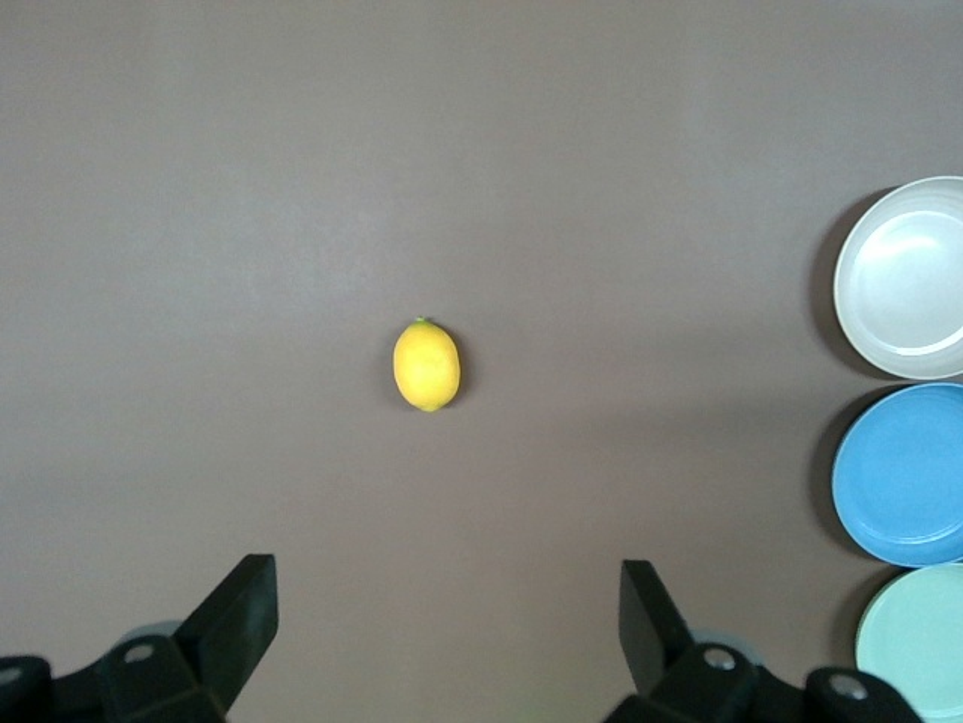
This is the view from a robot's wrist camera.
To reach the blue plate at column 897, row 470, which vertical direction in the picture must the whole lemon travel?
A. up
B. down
B
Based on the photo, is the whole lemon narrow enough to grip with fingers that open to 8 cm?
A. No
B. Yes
B
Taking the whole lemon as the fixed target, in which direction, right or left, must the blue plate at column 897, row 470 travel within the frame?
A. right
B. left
B
